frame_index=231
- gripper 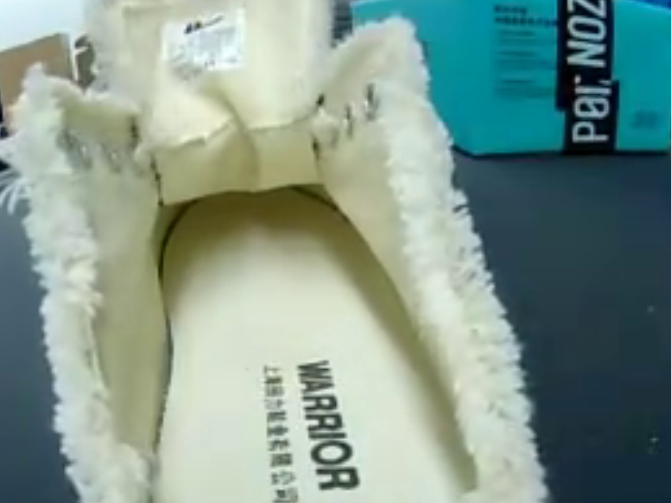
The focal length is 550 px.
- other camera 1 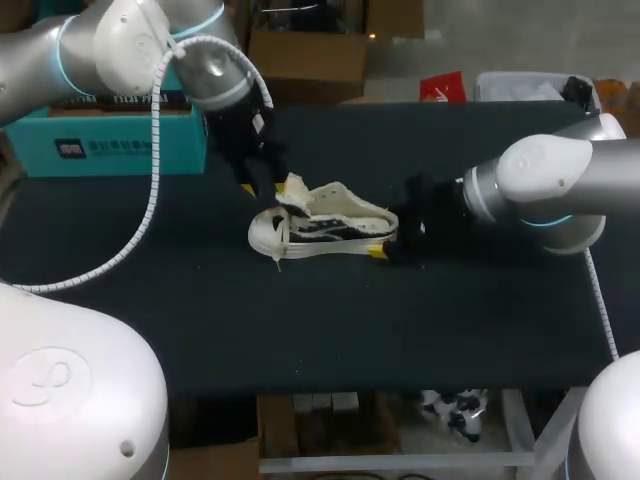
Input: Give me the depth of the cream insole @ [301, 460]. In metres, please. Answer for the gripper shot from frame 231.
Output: Estimated at 0.096 m.
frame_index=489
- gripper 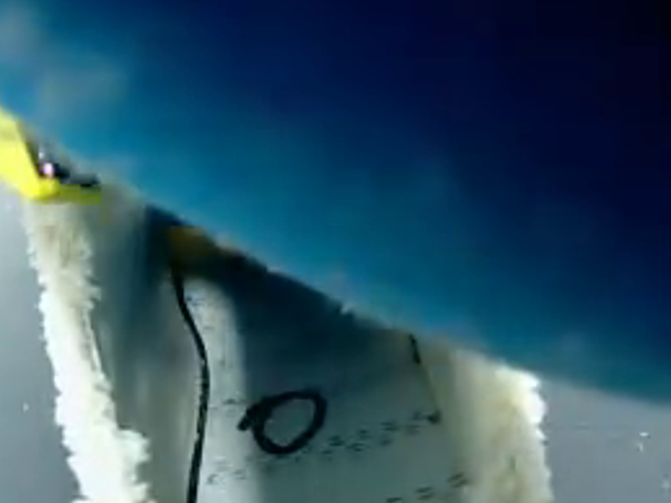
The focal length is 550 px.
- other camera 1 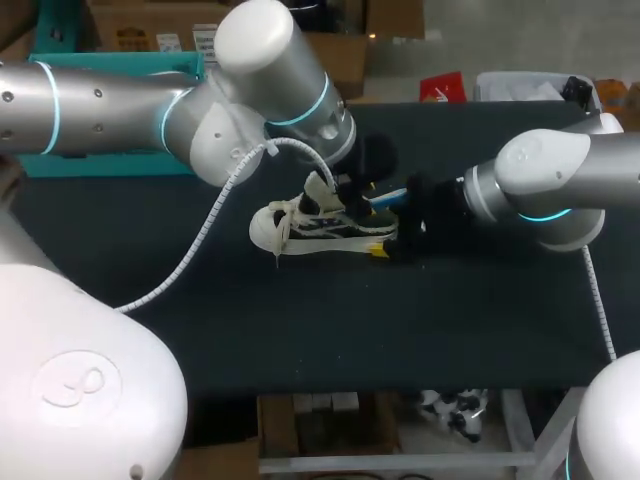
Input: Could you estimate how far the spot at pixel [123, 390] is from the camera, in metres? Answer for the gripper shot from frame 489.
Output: It's 0.093 m away.
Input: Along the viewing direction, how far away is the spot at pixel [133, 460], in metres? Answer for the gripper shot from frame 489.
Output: Roughly 0.074 m from the viewpoint.
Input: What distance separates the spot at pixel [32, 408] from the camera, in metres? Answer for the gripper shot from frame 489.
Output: It's roughly 0.168 m from the lens.
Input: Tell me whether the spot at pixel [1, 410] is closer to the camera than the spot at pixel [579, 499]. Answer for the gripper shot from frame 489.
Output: no
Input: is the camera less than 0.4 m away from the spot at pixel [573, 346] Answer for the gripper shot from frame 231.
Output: yes
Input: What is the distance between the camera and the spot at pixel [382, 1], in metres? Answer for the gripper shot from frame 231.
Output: About 0.550 m.
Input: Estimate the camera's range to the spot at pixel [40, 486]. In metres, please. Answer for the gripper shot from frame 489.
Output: That's 0.132 m.
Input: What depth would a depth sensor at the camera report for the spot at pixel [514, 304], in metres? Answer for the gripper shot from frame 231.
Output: 0.207 m from the camera.
